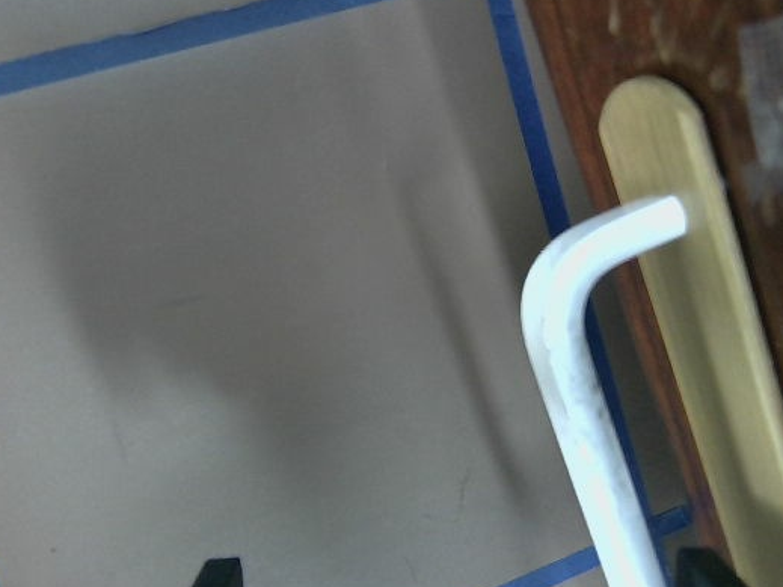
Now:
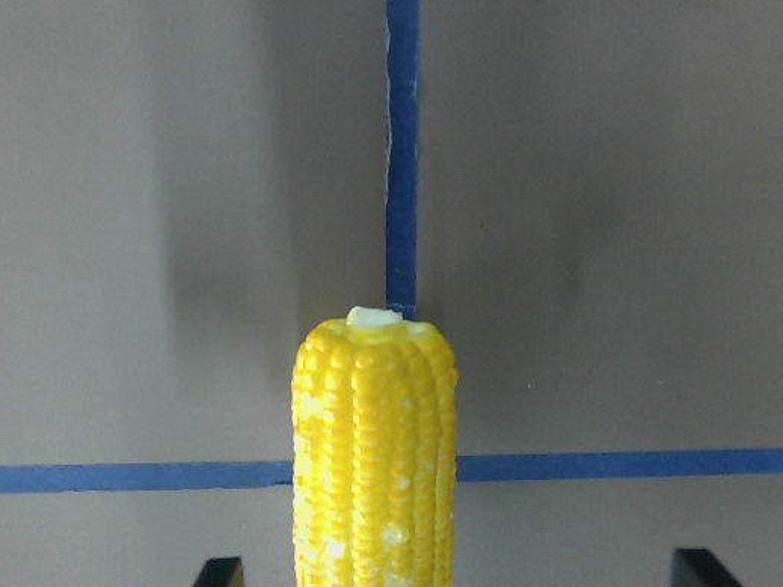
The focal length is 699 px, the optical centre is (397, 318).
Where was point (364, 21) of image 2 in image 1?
out of view
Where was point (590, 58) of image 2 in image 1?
[95, 379]
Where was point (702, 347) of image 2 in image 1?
[308, 570]
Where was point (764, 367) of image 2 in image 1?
[371, 563]
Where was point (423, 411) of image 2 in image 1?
out of view
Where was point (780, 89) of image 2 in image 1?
[278, 342]
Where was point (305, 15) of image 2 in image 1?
out of view
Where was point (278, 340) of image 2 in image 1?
out of view
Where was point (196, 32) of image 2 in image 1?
out of view
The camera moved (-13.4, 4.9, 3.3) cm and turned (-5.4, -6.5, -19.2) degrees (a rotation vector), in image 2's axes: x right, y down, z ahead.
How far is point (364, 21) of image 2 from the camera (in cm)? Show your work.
In image 1: out of view, so can't triangulate
Depth ≈ 21.0 cm
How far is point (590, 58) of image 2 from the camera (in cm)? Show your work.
In image 1: (95, 379)
Lens distortion: small
Corrected for the turn = (95, 379) rotated by (5.4, 6.5, 19.2) degrees = (191, 227)
Shift in x = 191 − 590 = -399 px
Pixels from centre = 191 − 397 = -206 px
Depth = (focal length × move right − pixels from centre × move ahead) / shift = (699 × (-13.4) − (-206) × 3.3) / (-399) = (-9366.6 − (-679.8)) / (-399) = -8686.8 / (-399) = 21.8 cm
